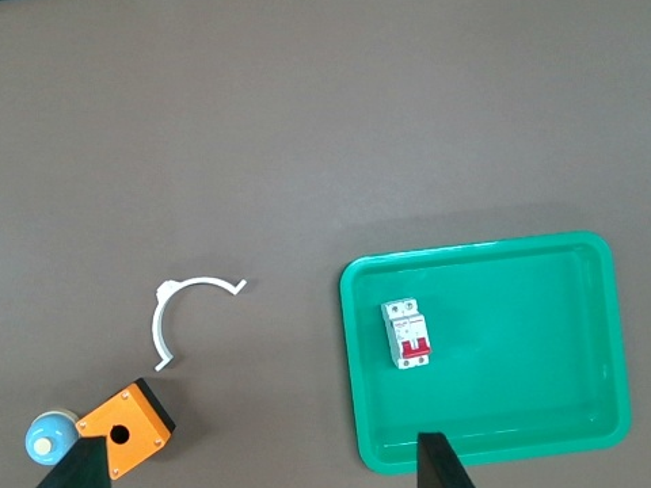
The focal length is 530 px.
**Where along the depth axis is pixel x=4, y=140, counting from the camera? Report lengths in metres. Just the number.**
0.632

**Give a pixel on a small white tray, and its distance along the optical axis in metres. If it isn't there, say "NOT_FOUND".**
NOT_FOUND

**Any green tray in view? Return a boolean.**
True

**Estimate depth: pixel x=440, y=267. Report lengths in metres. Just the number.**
0.661

